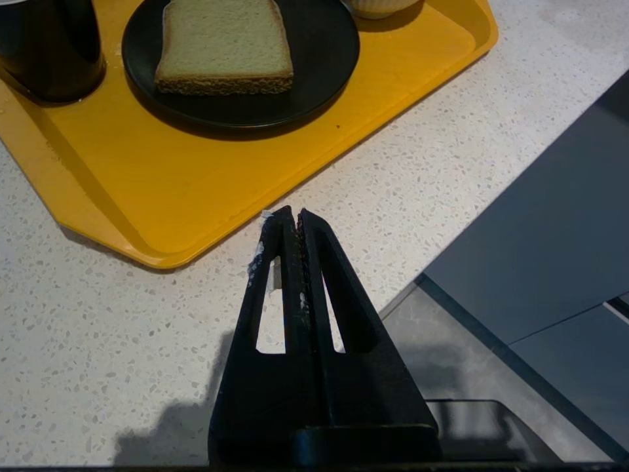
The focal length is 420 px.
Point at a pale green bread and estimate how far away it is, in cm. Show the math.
Position in the image: (225, 41)
Opposite edges: (163, 47), (288, 47)
Apparent size = 288 - 163 = 125 px
Actual size ≈ 10.2 cm
Distance from the camera = focal length * actual size / apparent size = 420 * 10.2 / 125 = 34.3 cm
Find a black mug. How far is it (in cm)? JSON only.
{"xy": [38, 33], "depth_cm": 28.4}
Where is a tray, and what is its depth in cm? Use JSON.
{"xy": [152, 184], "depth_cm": 31.3}
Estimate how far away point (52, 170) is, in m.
0.286
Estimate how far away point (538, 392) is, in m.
1.050
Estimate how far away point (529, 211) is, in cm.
71.6
